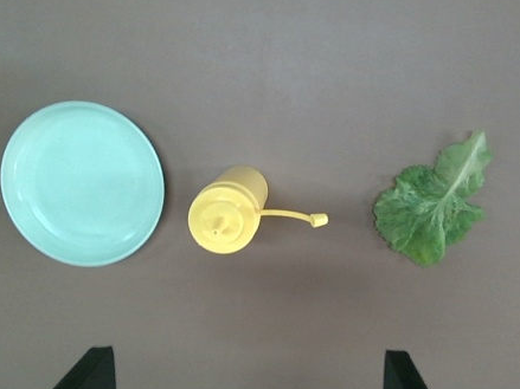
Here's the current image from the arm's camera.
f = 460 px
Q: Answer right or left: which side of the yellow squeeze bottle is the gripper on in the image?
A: Right.
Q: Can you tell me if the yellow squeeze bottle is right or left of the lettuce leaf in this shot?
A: Left.
